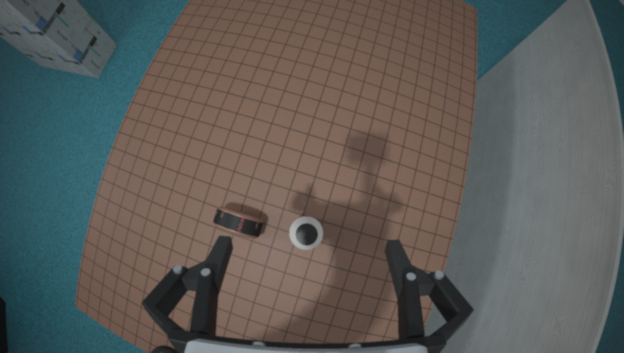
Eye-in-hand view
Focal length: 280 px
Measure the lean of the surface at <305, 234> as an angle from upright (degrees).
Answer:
Approx. 90°
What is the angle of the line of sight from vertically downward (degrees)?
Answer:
Approx. 10°
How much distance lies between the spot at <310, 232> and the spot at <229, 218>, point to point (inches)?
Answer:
Approx. 5.7 inches
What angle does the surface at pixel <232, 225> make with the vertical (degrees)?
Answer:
Approx. 87°
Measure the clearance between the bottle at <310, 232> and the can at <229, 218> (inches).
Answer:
Approx. 1.9 inches
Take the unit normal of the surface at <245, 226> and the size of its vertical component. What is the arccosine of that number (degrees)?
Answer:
Approx. 31°
